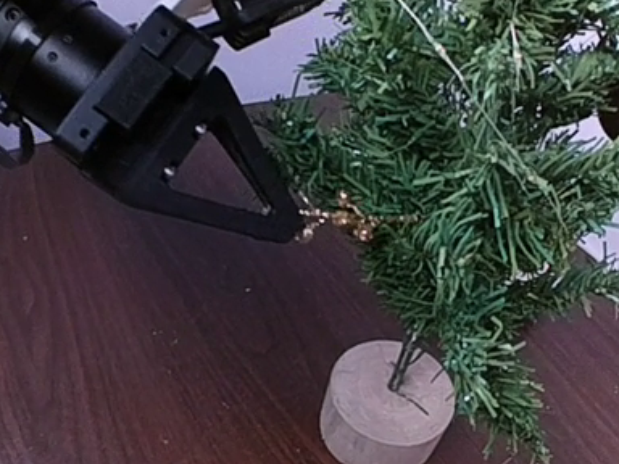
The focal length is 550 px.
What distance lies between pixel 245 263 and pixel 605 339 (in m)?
0.386

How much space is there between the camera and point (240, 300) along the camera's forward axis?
49.4 centimetres

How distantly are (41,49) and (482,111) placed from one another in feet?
0.529

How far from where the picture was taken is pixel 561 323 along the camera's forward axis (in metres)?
0.524

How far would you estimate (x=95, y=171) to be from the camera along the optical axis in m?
0.200

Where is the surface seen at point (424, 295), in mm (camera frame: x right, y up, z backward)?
(59, -32, -276)

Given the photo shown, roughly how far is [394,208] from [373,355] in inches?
6.49

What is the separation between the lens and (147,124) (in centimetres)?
20.3

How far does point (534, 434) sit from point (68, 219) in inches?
20.00

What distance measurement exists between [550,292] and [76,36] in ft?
0.742

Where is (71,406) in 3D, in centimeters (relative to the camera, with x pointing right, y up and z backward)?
(-18.3, -13.3, -37.8)

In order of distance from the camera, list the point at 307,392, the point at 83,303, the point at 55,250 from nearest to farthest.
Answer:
the point at 307,392 < the point at 83,303 < the point at 55,250

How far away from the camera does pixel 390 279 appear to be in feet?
0.965

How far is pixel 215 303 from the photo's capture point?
0.488 m

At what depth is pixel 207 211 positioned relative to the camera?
0.220 metres

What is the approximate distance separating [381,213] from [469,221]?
8.9 centimetres

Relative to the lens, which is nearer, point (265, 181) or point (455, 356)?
point (455, 356)

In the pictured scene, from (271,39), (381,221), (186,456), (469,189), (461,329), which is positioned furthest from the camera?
(271,39)

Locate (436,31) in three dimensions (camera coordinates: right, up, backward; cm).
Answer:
(4.7, 7.5, -19.0)

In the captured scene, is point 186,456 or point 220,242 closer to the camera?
point 186,456

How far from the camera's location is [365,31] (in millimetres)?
209

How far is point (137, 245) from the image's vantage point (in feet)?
1.756

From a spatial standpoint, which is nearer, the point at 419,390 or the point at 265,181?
the point at 265,181
